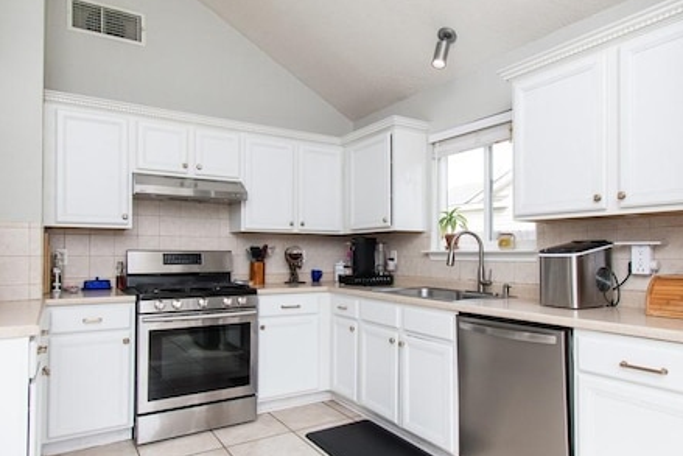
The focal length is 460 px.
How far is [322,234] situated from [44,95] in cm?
222

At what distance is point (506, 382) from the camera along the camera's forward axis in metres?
2.07

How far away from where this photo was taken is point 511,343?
2052mm

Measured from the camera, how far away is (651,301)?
6.40 ft

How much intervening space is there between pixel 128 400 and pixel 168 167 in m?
1.58

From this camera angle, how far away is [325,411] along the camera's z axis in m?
3.29

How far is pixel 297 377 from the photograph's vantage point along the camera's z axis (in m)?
3.35

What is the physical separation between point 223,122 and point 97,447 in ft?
7.65

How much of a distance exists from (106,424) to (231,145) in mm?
2070

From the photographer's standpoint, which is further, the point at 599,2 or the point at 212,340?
the point at 212,340

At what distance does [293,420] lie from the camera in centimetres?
311

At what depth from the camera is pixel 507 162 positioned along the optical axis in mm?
3064

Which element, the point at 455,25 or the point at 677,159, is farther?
the point at 455,25

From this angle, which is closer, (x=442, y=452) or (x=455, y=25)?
(x=442, y=452)

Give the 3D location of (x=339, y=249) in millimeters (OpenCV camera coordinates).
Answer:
(-13, 213, 4323)

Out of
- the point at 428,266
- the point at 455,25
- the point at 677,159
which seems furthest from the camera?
the point at 428,266

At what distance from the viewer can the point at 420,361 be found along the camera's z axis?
259cm

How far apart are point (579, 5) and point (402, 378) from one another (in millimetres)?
2312

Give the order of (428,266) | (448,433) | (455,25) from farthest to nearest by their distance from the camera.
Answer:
(428,266), (455,25), (448,433)

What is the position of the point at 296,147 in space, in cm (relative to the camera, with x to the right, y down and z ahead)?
(-37, -67, 383)

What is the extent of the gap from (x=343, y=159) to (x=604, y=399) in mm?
2825

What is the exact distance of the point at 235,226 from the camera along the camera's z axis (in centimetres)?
370

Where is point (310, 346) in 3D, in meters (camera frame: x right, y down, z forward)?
(-0.23, 0.90, 3.41)
